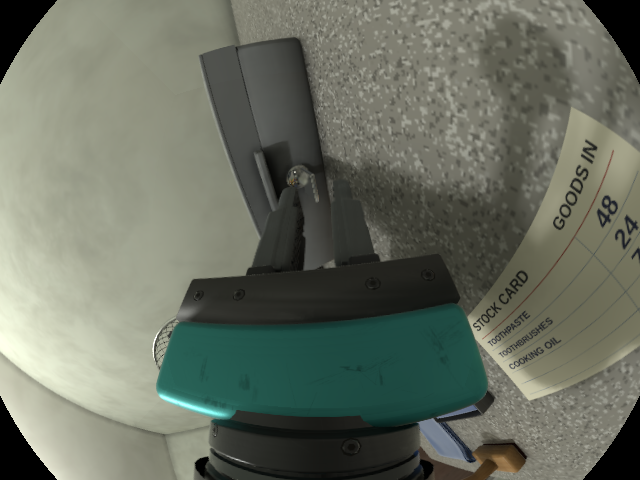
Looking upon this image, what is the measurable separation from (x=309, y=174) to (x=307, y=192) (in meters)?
0.024

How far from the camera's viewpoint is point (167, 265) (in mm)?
410

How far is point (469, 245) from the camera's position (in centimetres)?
8.6

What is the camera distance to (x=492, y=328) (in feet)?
0.273

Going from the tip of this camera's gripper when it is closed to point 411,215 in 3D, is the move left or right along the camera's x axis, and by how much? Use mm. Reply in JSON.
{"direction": "right", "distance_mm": 56}

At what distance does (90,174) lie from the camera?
0.740ft

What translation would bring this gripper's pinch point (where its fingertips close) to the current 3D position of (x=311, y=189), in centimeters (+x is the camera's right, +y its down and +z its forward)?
(-0.5, -1.1, 1.4)

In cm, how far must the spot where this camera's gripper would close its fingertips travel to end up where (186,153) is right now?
32.8

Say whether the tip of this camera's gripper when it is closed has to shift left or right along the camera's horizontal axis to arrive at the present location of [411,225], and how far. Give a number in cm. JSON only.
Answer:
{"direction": "right", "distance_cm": 5.7}

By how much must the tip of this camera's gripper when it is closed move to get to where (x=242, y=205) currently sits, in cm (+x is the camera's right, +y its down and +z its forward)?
(-16.5, -4.6, 28.4)

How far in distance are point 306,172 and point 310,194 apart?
20mm

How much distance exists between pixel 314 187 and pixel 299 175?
0.089 ft

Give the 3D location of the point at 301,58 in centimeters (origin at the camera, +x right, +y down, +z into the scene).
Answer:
(-1.5, -14.5, 12.8)

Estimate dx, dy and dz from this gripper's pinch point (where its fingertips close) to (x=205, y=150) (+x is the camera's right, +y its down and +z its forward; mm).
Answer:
(-213, -139, 187)

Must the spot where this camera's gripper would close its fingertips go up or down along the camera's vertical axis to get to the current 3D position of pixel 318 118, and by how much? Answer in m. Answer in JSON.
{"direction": "up", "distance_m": 0.076}

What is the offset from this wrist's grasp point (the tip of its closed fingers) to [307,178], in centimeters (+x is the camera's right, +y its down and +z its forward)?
(-0.8, -2.0, 1.1)

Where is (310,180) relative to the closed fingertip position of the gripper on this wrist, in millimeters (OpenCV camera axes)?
(-6, -17, 7)

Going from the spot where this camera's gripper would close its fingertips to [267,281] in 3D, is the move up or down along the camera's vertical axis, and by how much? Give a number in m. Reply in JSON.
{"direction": "down", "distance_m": 0.042}

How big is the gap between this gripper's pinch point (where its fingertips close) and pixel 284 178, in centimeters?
5.0

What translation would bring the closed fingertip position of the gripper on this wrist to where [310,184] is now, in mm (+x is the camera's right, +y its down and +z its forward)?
(-6, -15, 11)
